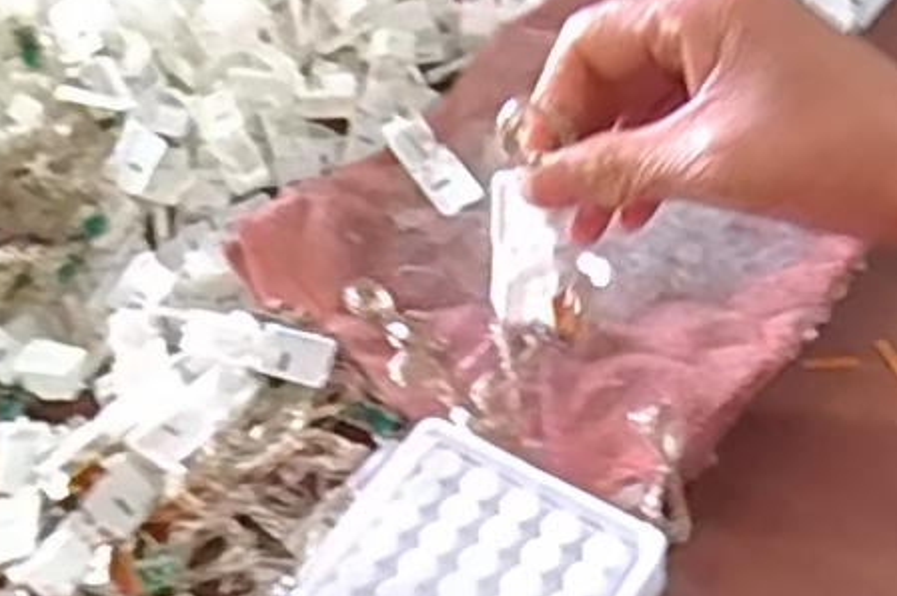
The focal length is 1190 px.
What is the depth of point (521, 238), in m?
0.36
